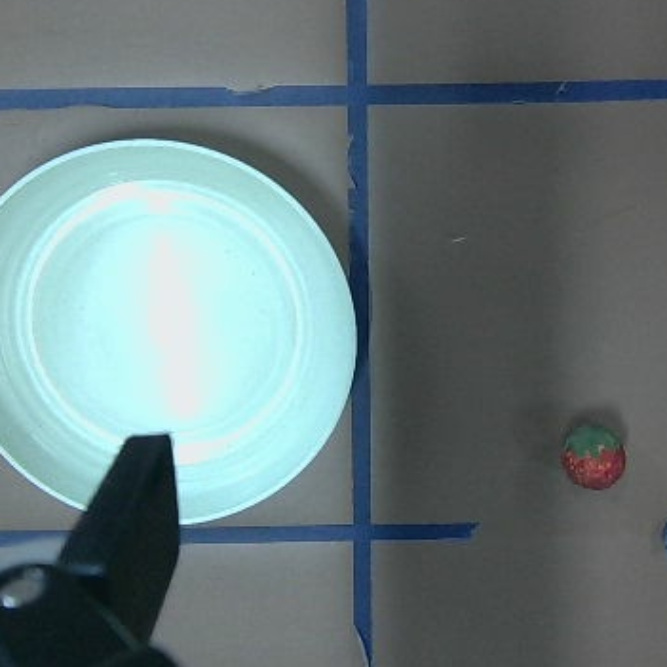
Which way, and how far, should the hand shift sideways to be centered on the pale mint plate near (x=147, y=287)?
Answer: 133 millimeters to the left
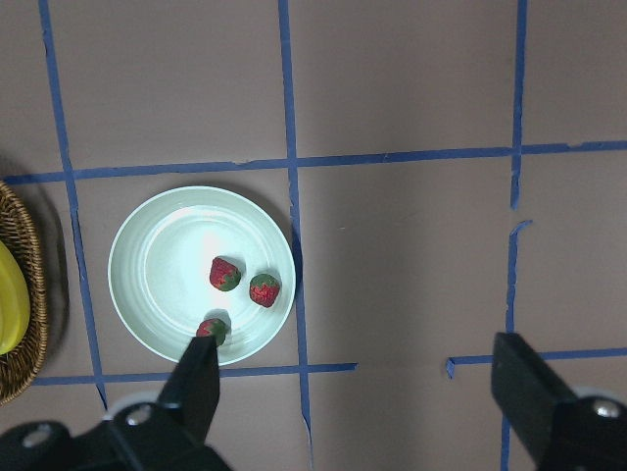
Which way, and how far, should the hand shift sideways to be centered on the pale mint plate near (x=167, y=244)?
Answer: 186 millimeters to the left
